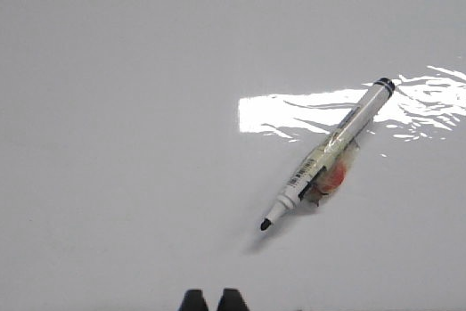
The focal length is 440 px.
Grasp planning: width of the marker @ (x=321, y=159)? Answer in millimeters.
16
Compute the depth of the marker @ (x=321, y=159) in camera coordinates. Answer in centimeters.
28.7
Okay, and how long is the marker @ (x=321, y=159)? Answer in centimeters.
13.4
